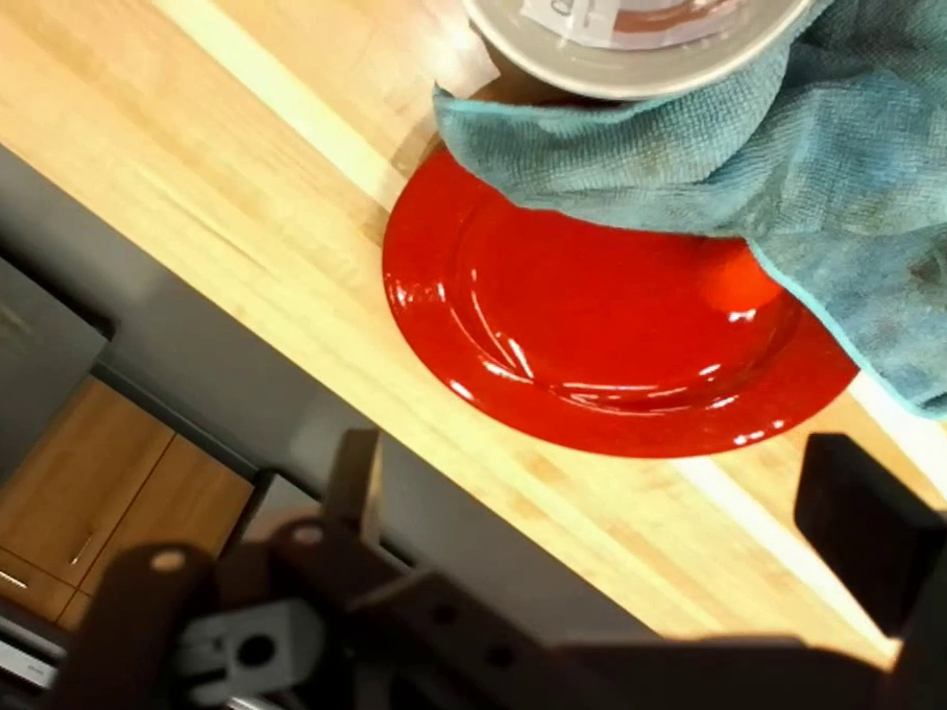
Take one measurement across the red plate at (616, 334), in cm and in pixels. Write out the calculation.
Physical size ≈ 26.0 cm
Opposite edges: (381, 258), (832, 400)
Size in pixels = √((832 − 381)² + (400 − 258)²) = 473 px
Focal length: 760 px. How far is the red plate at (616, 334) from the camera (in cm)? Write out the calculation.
Depth = focal length × physical size ÷ size in pixels = 760 × 26.0 ÷ 473 = 41.8 cm
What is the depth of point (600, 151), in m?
0.263
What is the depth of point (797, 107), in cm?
27.8
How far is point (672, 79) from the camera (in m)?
0.210
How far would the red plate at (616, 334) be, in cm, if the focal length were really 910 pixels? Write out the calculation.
Depth = focal length × physical size ÷ size in pixels = 910 × 26.0 ÷ 473 = 50.0 cm
